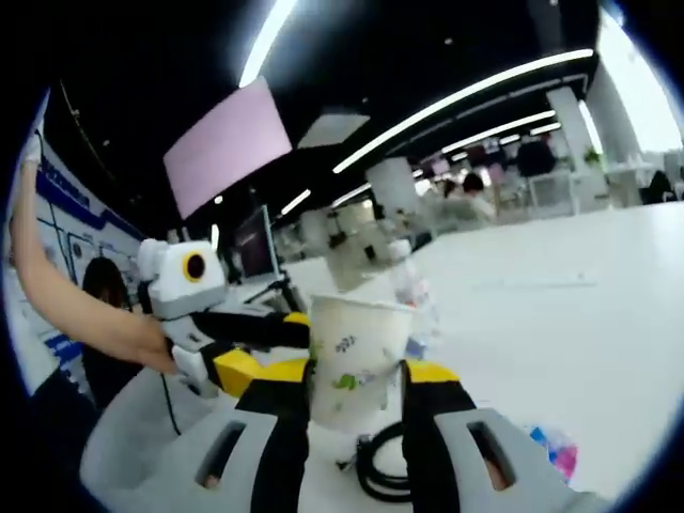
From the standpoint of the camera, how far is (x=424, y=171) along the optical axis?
11.264 ft

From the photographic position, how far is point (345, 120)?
285.7 cm

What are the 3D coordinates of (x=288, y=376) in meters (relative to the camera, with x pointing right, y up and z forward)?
(-0.027, -0.048, 0.083)

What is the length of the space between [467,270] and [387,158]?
16.784 feet

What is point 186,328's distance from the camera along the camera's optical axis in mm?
137

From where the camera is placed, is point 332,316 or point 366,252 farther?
point 366,252

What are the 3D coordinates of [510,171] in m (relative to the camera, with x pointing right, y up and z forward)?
(2.267, 1.297, 2.509)

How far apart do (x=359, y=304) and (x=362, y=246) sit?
5.090 meters

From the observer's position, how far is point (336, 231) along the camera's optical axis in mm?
5391

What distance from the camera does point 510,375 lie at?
8.01 inches

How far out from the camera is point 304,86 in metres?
2.128

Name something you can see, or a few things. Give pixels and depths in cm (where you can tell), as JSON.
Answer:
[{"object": "cup", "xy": [354, 357], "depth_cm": 11.6}, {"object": "cable coil", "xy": [381, 465]}, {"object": "table", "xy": [557, 321]}]

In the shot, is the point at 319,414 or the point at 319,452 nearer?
the point at 319,414

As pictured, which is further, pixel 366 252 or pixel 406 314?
pixel 366 252

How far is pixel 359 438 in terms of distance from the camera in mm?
200

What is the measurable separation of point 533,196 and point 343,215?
429.4 centimetres

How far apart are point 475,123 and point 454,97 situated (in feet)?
5.107

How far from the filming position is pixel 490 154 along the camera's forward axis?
8.363ft
